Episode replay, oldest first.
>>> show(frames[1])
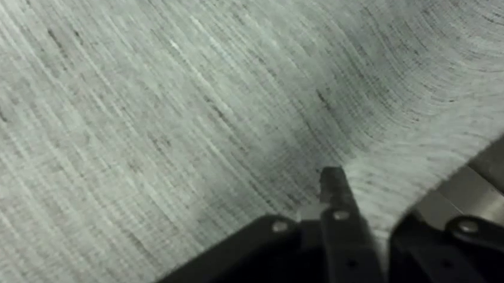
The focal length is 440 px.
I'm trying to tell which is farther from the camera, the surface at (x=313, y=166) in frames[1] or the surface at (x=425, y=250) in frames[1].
Looks like the surface at (x=313, y=166) in frames[1].
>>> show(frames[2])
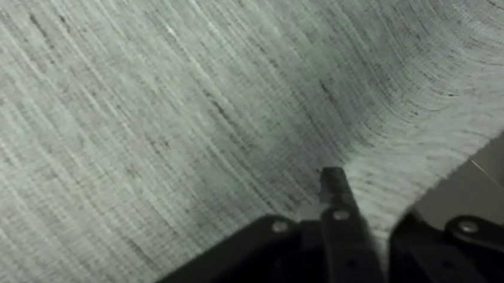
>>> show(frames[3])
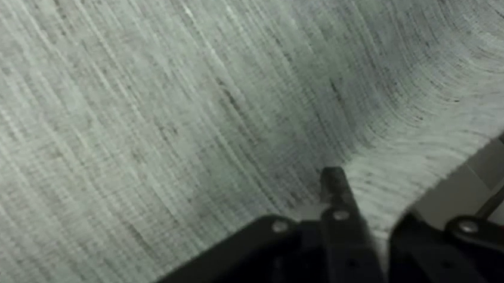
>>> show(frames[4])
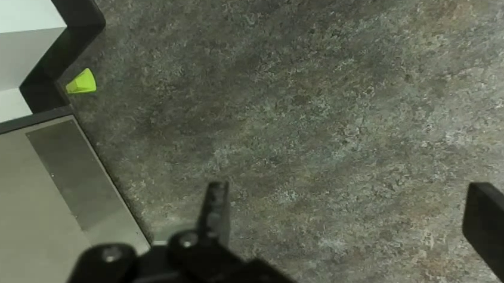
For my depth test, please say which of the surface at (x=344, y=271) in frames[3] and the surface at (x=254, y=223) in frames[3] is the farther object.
The surface at (x=254, y=223) in frames[3] is farther.
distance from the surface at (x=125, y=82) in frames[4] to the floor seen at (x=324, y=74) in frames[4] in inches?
Looks like 31.3 inches.
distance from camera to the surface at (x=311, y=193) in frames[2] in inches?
It's about 7.6 inches away.
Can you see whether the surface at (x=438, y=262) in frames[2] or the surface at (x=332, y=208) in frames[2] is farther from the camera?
It's the surface at (x=332, y=208) in frames[2].
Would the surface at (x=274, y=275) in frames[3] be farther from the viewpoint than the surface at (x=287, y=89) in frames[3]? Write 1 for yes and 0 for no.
0
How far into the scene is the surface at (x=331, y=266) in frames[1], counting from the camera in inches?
Around 3.8 inches.
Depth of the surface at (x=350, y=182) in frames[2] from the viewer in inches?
That's 6.0 inches.
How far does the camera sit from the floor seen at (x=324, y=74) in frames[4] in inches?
Estimated at 49.6 inches.
